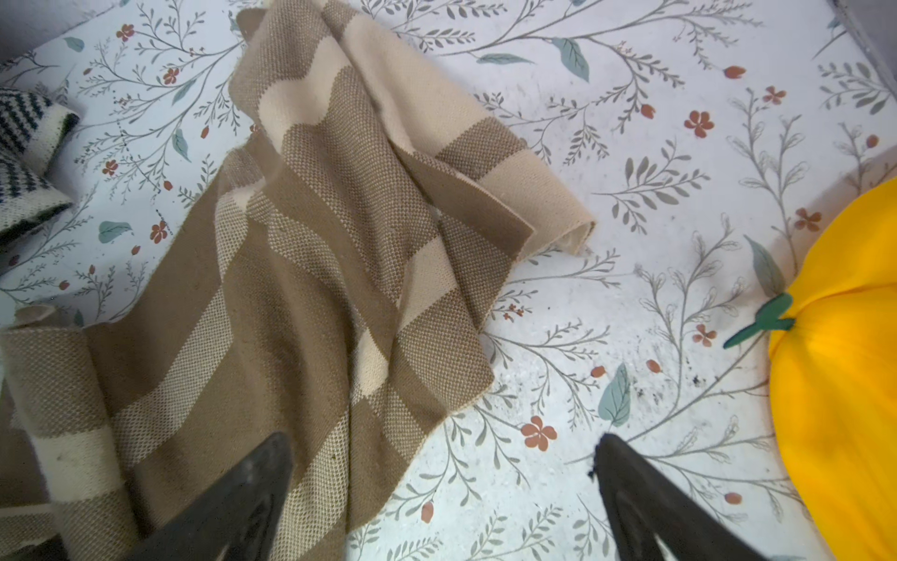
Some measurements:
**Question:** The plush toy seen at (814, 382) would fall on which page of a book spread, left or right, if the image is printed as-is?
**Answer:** right

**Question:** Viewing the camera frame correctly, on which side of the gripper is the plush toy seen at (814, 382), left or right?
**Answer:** right

